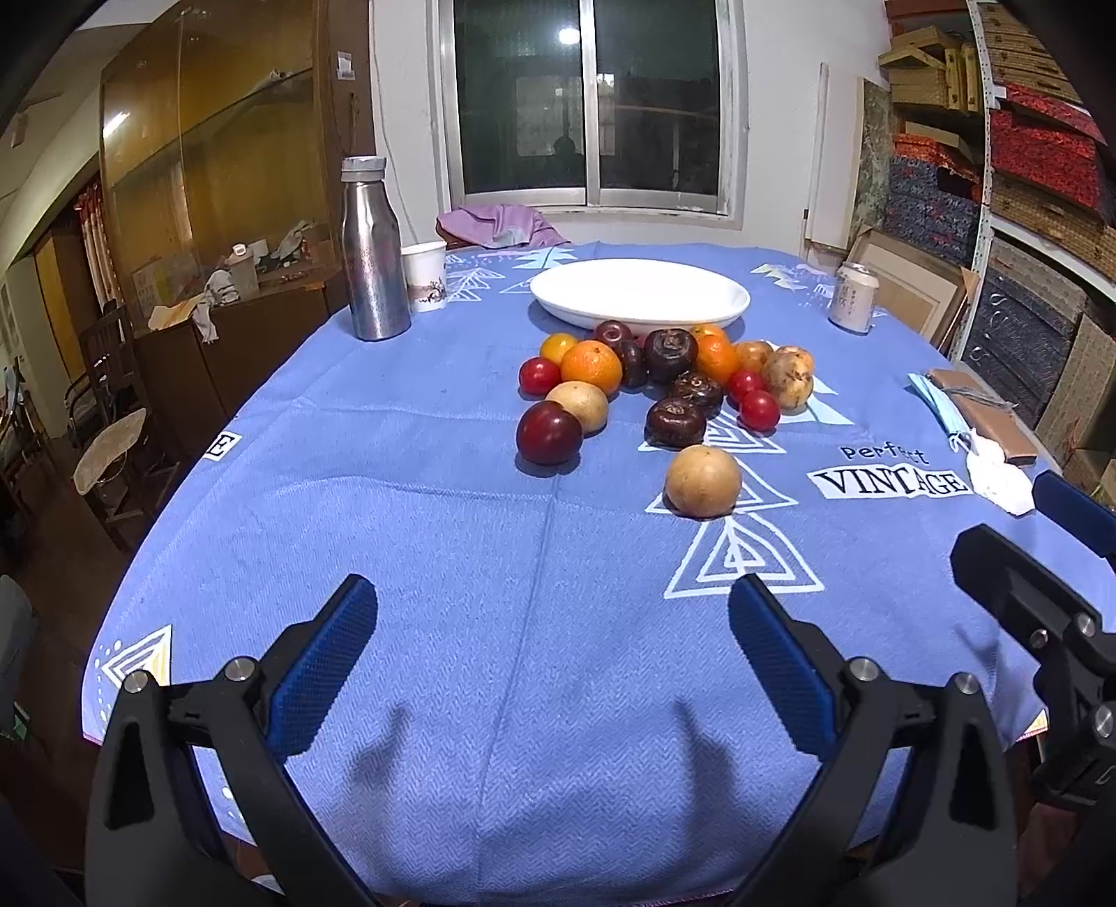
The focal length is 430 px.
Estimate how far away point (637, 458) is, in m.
0.274
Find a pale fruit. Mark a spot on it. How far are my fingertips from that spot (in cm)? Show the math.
Where the fingertips would meet: at (550, 571), depth ≈ 13.1 cm
Pale fruit: at (577, 405), depth ≈ 28.2 cm
Ahead = object depth − fingertip depth = 28.2 − 13.1 = 15.1 cm
Right of the fingertips ≈ 1.8 cm
Down from the fingertips ≈ -7.0 cm
Total distance = √(ahead² + right² + down²) = √(15.1² + 1.8² + (-7.0)²) = 16.7 cm
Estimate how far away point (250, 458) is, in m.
0.277
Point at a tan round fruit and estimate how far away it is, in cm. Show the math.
Location: (703, 482)
Opposite edges: (695, 518), (712, 446)
Apparent span = √((712 − 695)² + (518 − 446)²) = 74 px
Physical span ≈ 4.1 cm
Depth = focal length × physical span ÷ apparent span = 430 × 4.1 ÷ 74 = 23.8 cm
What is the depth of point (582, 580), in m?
0.201
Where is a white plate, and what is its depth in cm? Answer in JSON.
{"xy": [640, 291], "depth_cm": 52.1}
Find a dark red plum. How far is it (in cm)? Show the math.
Location: (549, 433)
Opposite edges: (520, 422), (577, 450)
Apparent span = √((577 − 520)² + (450 − 422)²) = 64 px
Physical span ≈ 3.8 cm
Depth = focal length × physical span ÷ apparent span = 430 × 3.8 ÷ 64 = 25.5 cm
